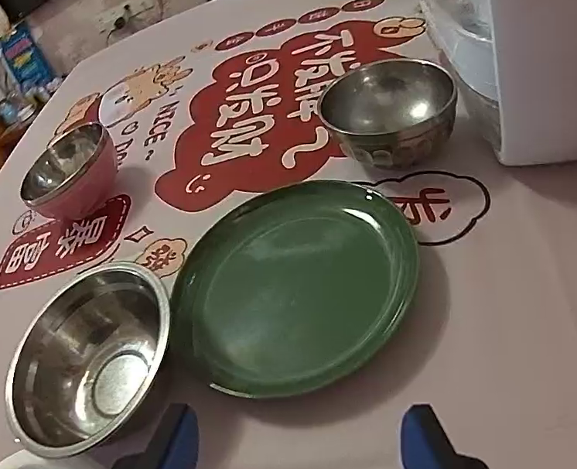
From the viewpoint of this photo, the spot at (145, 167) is 52.5 cm away.
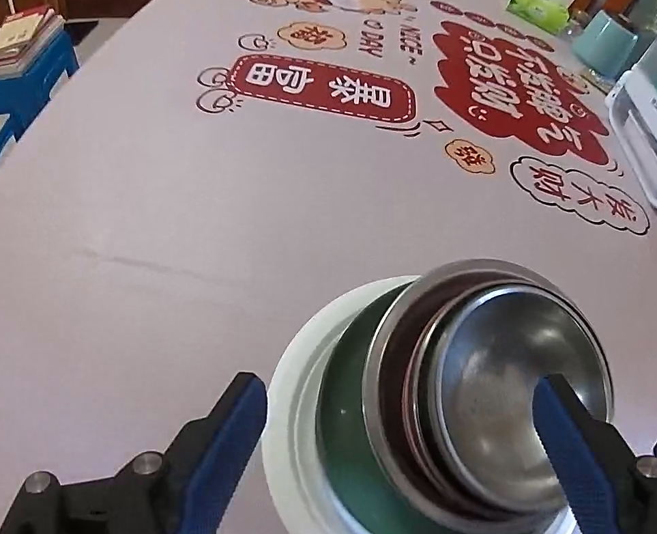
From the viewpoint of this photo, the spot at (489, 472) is 15.5 cm away.
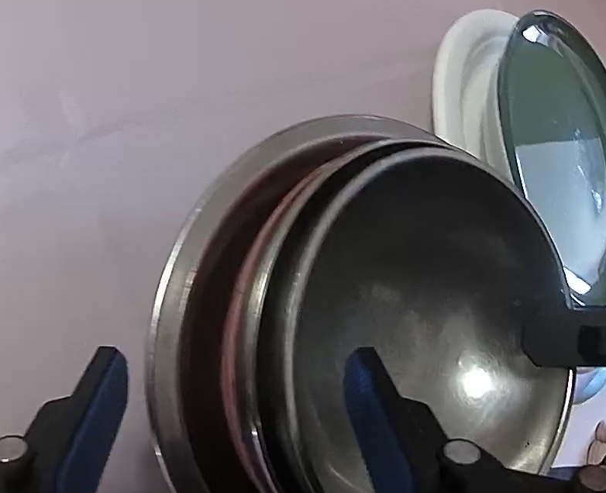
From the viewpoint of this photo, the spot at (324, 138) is 14.0 cm away.
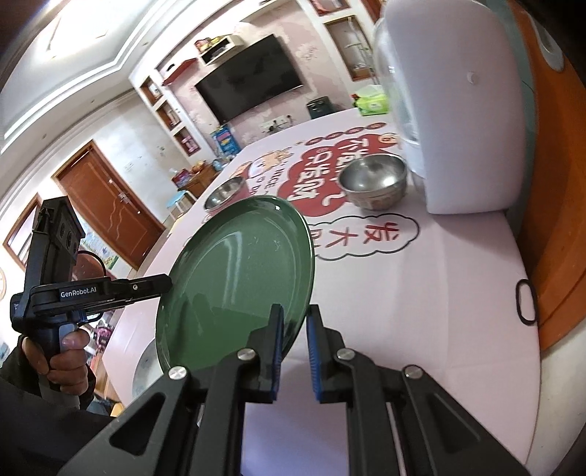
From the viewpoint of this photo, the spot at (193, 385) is 6.3 cm away.
